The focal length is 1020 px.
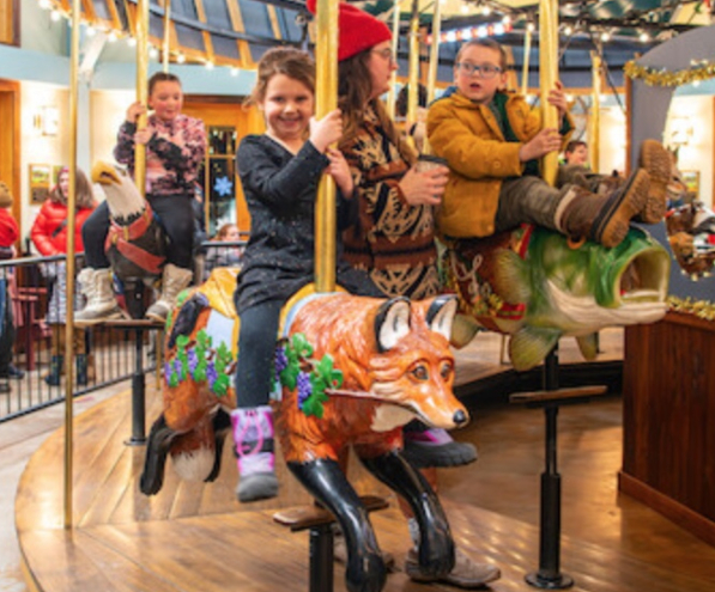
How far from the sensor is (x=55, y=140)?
11.6 meters

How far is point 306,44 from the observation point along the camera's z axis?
887 cm

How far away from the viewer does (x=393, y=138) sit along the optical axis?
9.40 feet

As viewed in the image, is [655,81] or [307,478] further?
[655,81]

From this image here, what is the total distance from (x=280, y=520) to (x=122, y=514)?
1.68 metres

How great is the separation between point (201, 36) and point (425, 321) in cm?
782

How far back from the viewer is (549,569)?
327cm

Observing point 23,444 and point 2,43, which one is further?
point 2,43

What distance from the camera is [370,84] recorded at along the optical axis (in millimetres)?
2822

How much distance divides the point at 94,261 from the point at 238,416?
7.89ft

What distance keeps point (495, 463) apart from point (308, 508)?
3640 mm

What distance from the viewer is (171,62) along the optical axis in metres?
11.6

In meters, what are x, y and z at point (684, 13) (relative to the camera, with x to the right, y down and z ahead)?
(4.41, -3.82, 13.29)

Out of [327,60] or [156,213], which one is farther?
[156,213]

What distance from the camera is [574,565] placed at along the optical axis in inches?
140

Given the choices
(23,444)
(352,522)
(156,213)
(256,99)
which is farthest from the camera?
(23,444)

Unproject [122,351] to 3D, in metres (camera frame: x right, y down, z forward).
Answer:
(-2.09, 0.48, 9.35)

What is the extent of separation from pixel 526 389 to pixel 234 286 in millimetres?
4985

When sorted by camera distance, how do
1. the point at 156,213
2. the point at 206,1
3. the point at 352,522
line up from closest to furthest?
the point at 352,522
the point at 156,213
the point at 206,1

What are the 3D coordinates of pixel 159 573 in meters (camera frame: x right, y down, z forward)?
(-0.61, 0.86, 3.29)

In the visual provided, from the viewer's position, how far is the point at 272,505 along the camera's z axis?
14.0ft

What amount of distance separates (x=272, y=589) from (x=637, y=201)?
1.60m

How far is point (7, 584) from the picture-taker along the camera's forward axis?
4.10 metres
